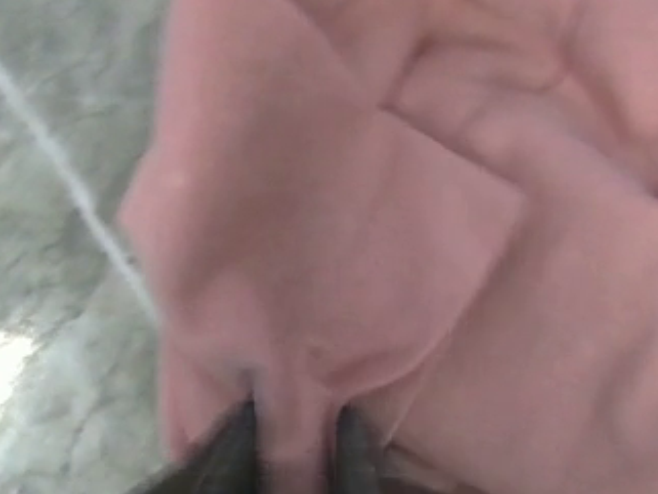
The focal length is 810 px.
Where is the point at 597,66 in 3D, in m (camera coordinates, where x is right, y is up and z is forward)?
(0.053, 0.035, 0.162)

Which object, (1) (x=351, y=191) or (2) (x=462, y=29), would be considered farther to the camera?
(2) (x=462, y=29)

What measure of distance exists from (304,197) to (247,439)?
0.044m

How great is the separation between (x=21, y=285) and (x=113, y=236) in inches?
0.94

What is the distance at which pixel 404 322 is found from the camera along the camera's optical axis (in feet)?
0.465

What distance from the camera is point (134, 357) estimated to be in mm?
189

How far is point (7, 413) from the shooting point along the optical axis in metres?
0.183

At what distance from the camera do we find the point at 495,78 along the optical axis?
0.164 meters

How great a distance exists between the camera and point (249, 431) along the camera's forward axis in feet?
0.410

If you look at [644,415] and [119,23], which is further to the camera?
[119,23]

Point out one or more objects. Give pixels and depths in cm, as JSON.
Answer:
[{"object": "pink t-shirt", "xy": [599, 199], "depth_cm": 14.2}]

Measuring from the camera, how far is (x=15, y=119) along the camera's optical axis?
0.186m

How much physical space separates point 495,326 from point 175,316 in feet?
0.184

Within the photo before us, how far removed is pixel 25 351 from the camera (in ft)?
0.606

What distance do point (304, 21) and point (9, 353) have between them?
10.3 cm

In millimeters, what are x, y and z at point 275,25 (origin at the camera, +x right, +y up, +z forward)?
(-9, 37, 140)

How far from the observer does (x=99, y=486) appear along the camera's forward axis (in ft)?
0.612

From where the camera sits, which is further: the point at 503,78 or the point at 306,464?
the point at 503,78
